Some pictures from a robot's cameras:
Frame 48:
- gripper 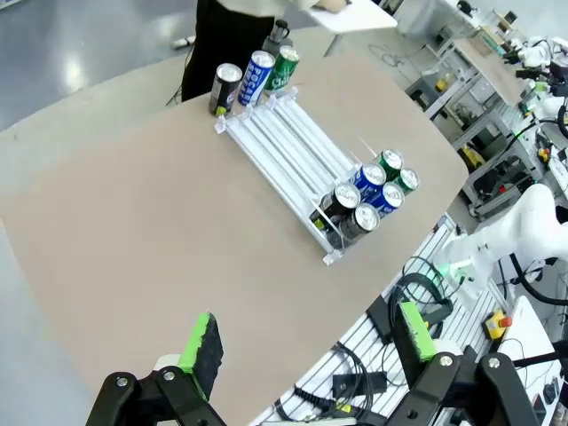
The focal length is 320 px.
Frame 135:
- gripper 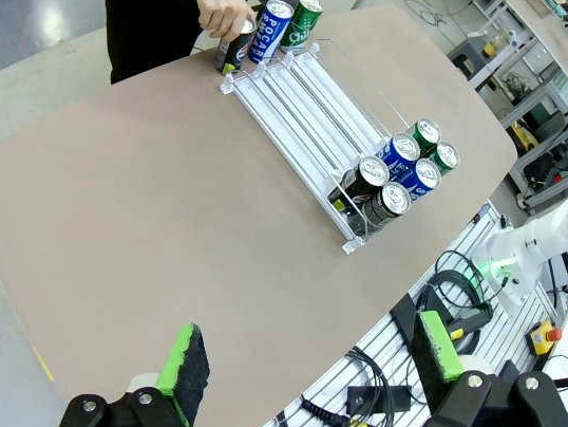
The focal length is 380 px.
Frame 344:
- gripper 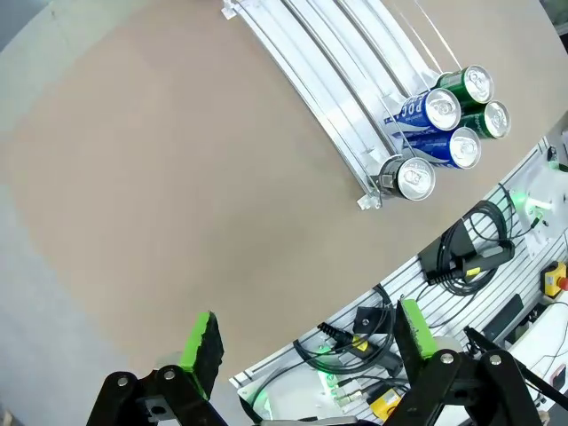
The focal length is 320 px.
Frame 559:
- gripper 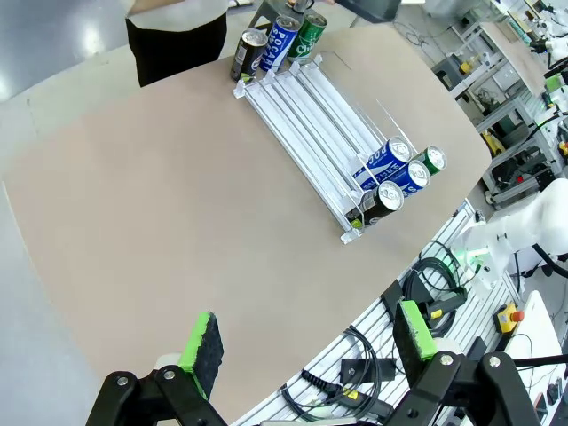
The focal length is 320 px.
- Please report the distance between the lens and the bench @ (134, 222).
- Roughly 484 millimeters.
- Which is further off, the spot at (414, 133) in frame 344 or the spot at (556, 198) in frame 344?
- The spot at (556, 198) in frame 344.
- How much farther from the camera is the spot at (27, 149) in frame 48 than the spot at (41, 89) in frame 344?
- 887 millimeters.
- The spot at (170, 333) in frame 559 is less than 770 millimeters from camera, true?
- Yes.
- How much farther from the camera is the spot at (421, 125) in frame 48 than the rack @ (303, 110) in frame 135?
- 263 millimeters.
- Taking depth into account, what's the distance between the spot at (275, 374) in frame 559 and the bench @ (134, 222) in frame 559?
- Roughly 338 millimeters.
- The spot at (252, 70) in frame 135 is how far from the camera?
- Roughly 715 millimeters.
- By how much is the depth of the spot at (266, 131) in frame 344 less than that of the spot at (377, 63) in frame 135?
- 402 millimeters.
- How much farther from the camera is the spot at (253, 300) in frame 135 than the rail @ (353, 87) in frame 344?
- 105 millimeters.
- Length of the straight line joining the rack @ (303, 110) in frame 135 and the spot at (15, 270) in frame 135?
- Roughly 572 millimeters.
